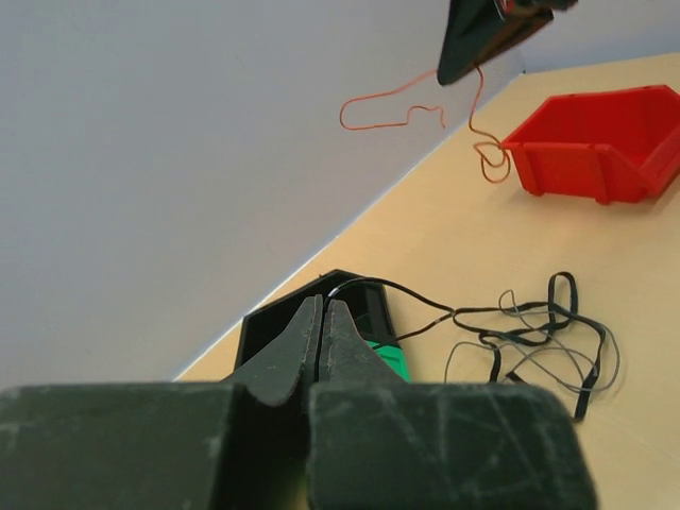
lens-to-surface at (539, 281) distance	44.1 centimeters.
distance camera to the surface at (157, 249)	60.7 centimeters.
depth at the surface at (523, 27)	28.2 centimeters.
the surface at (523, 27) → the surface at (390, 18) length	48.4 centimeters.
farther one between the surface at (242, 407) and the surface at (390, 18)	The surface at (390, 18).
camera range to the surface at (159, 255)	61.1 centimeters.
